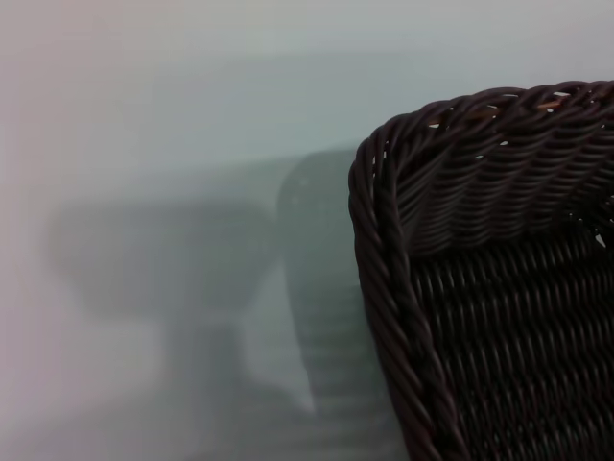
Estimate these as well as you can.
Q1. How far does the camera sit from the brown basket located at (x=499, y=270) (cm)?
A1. 34.2 cm.

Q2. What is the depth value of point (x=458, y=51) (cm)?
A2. 42.2 cm.

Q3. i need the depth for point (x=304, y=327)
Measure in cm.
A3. 32.3 cm.

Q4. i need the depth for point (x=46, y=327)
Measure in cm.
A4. 29.6 cm.

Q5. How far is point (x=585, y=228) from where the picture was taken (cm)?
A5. 36.4 cm.

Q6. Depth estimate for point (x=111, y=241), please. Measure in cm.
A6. 31.9 cm.

